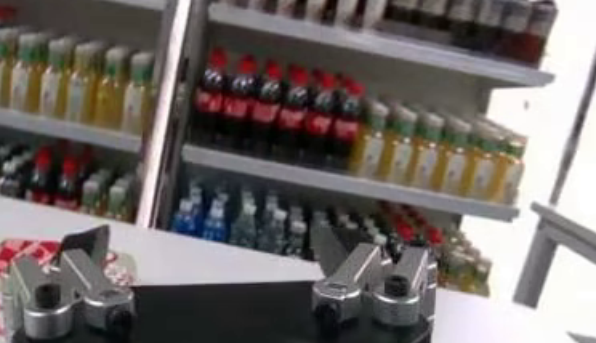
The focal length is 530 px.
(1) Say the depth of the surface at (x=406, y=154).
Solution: Roughly 54.2 inches from the viewpoint.
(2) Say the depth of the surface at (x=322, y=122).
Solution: Roughly 53.1 inches from the viewpoint.
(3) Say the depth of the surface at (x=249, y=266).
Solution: Roughly 19.3 inches from the viewpoint.
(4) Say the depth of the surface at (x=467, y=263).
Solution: Roughly 56.1 inches from the viewpoint.
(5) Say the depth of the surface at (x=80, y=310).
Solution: Roughly 6.5 inches from the viewpoint.
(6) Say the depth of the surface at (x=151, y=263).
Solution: Roughly 17.6 inches from the viewpoint.
